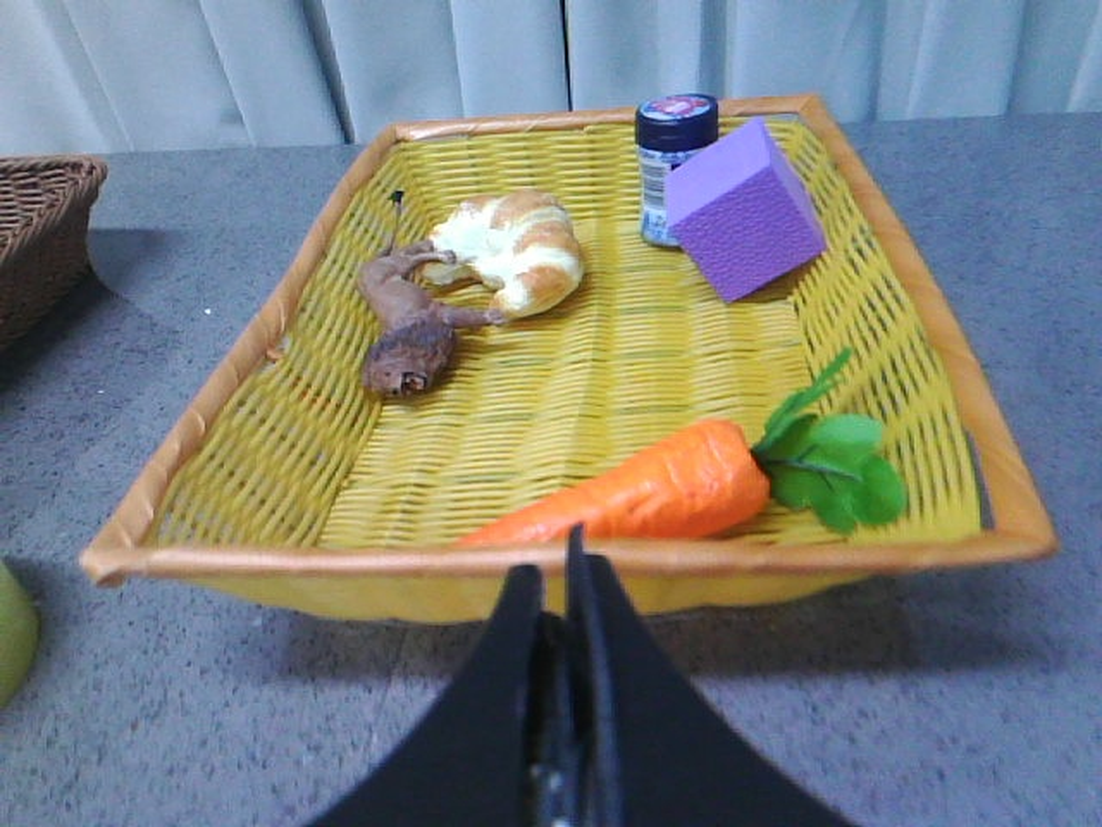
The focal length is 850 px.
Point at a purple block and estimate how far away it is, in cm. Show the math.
Position in the image: (741, 214)
Endpoints: (702, 152), (779, 274)
Apparent size = sqrt((779 - 702)^2 + (274 - 152)^2) = 144 px
Actual size ≈ 7.9 cm
Depth = focal length * actual size / apparent size = 850 * 7.9 / 144 = 46.6 cm
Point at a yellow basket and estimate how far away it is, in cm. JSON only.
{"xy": [300, 491], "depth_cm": 35.3}
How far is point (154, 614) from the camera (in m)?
0.347
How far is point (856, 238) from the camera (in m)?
0.405
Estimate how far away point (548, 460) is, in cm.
37.4
